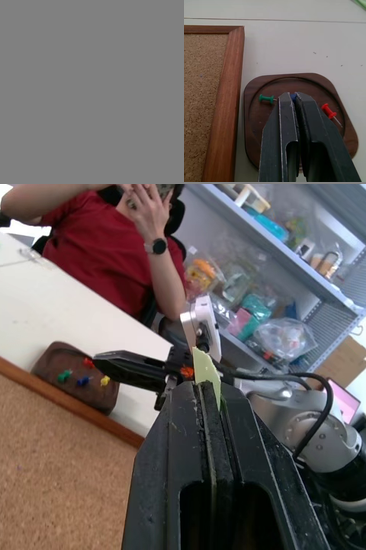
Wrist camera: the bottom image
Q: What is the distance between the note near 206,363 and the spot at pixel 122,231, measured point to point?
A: About 0.95 m.
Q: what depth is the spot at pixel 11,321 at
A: About 0.34 m.
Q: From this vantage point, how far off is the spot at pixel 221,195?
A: About 1.37 m.
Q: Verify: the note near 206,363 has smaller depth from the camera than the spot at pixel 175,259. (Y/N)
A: Y.
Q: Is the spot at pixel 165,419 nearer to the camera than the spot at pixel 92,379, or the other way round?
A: The spot at pixel 165,419.
